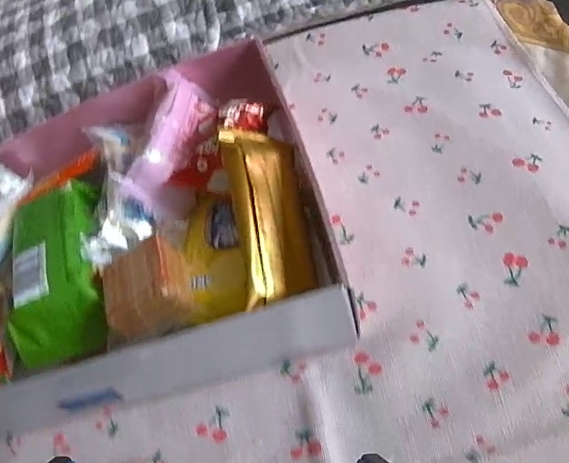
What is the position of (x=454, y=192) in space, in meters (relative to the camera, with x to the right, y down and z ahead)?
(0.087, -0.022, 0.268)

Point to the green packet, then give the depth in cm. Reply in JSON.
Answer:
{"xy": [52, 275], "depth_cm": 23.7}

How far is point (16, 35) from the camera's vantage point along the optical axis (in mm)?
385

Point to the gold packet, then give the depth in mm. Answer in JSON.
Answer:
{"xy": [268, 218], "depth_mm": 236}

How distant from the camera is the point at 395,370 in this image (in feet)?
0.71

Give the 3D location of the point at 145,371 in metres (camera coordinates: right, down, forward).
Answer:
(-0.058, 0.058, 0.214)

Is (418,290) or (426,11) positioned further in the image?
(426,11)

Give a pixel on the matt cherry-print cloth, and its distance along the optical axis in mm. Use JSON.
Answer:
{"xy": [491, 239], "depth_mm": 247}

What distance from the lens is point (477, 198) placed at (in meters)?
0.26

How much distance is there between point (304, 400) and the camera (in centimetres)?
21.8

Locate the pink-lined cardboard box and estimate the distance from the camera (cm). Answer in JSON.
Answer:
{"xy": [138, 392], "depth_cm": 22.5}

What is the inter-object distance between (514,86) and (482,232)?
0.12 m

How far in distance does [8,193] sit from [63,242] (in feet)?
0.34

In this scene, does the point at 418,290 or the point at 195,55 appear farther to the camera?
the point at 195,55

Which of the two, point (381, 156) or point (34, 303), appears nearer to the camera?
point (34, 303)

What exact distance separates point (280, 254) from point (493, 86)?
184 millimetres

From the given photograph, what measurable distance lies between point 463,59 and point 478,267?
0.16 metres

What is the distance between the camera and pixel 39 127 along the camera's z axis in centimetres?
33.1

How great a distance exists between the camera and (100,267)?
0.817 feet

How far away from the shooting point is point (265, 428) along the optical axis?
21.5cm

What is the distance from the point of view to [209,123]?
0.925 ft
